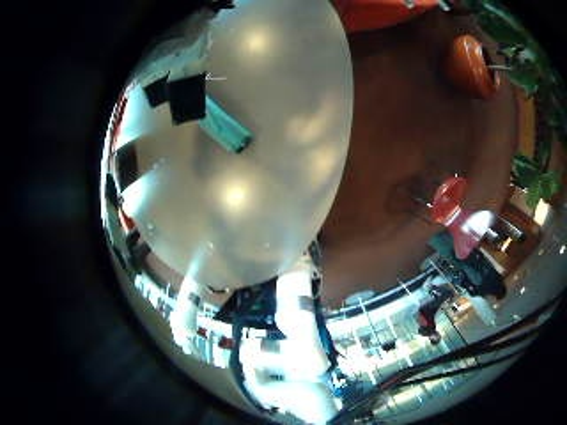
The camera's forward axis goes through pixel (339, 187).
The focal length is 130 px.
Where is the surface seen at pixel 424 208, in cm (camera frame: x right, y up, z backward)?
(104.3, -25.9, -147.5)

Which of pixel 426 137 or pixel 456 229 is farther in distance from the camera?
pixel 426 137

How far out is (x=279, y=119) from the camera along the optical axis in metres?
0.158

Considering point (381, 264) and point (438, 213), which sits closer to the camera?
point (438, 213)

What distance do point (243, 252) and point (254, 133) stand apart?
0.797 feet

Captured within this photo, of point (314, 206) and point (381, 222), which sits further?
point (381, 222)

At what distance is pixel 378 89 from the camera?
2.728ft

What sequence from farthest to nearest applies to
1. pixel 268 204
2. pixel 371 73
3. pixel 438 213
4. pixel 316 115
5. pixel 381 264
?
pixel 381 264
pixel 438 213
pixel 371 73
pixel 268 204
pixel 316 115

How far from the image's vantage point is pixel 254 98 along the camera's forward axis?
13.6 cm

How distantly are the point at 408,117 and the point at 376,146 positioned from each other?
390 millimetres

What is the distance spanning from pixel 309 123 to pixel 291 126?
2.5cm

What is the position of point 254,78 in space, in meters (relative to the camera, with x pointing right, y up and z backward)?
(-0.116, 0.146, -0.125)

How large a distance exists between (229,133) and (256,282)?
37.5cm

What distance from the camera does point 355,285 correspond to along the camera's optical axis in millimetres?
1898

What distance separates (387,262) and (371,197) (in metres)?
1.287

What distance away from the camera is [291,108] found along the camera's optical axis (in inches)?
6.13

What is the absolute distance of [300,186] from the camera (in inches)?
8.00

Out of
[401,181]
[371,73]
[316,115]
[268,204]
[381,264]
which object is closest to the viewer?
[316,115]

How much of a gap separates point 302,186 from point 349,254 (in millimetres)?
1519

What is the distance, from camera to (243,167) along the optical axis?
169mm

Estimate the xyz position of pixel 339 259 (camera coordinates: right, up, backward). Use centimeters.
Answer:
(-1.4, -87.0, -148.2)

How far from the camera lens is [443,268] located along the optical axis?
201.4 cm

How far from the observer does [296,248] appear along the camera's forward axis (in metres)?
0.252
